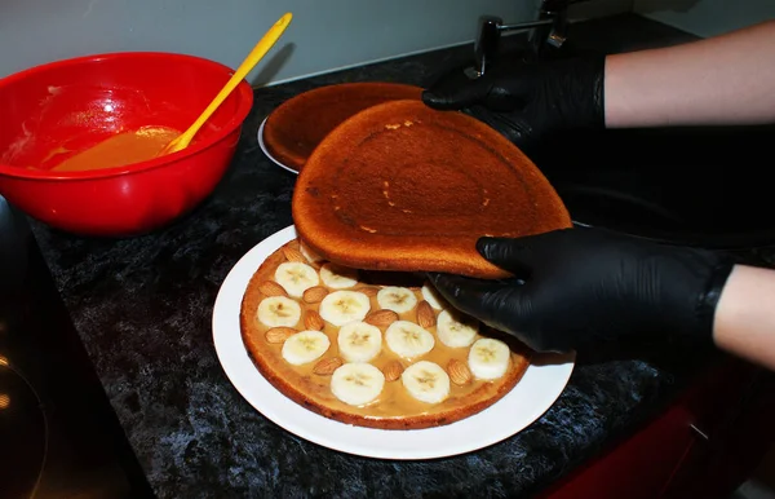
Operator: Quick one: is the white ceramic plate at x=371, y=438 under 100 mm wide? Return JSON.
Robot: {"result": false}
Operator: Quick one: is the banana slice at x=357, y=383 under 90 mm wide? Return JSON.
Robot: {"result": true}
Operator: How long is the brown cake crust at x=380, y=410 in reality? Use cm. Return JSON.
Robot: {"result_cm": 19.7}
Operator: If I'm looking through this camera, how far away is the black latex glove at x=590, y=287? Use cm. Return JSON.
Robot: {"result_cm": 60.9}
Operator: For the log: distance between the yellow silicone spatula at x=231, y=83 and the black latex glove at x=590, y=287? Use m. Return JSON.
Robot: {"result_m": 0.365}
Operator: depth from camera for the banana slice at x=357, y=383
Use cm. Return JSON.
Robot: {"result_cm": 62.4}
